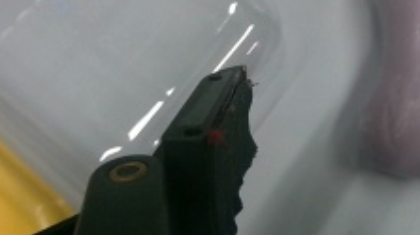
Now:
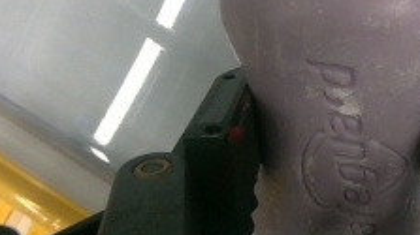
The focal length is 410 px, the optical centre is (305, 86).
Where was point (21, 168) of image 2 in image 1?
out of view
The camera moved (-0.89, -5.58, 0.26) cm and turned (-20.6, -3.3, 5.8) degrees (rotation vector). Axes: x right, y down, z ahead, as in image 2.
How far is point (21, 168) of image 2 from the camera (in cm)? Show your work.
In image 1: out of view, so can't triangulate
Estimated depth: about 13.5 cm
